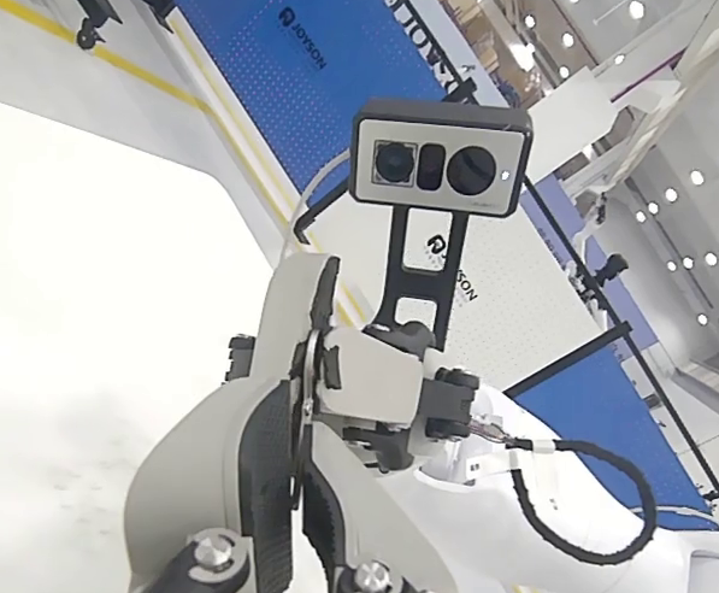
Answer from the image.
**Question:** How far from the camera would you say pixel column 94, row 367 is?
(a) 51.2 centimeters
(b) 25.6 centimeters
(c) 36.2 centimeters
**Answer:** (c)

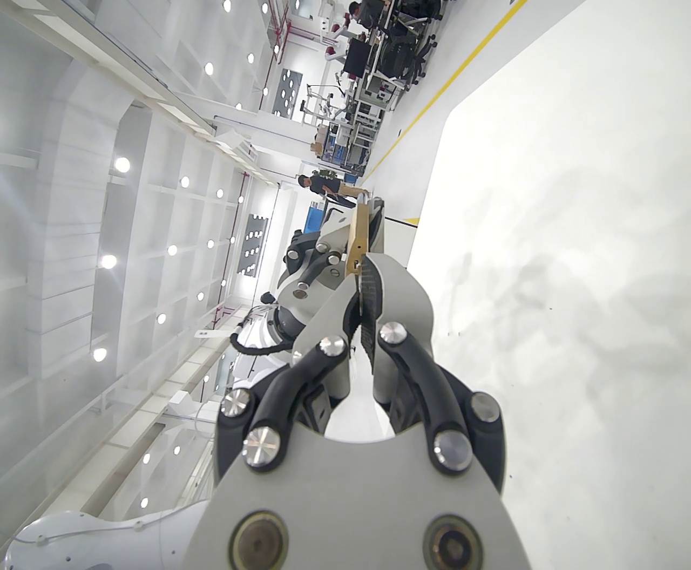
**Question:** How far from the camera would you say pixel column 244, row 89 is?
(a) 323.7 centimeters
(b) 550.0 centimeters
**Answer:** (b)

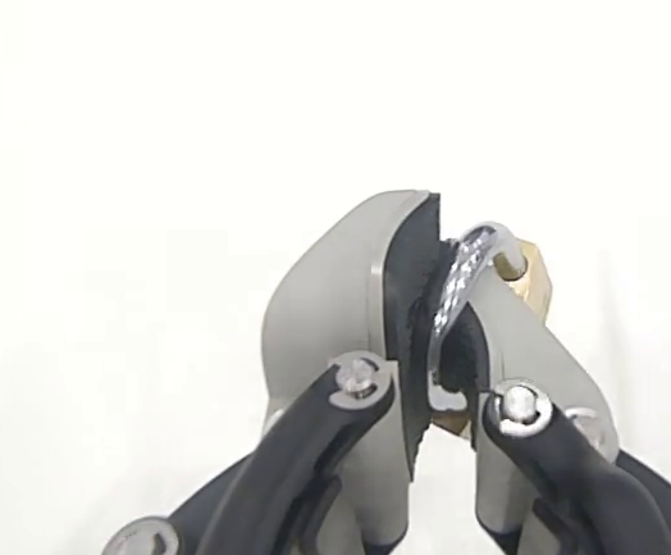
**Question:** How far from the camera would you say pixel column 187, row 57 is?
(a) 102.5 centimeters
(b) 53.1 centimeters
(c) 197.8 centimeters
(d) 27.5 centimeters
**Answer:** (d)

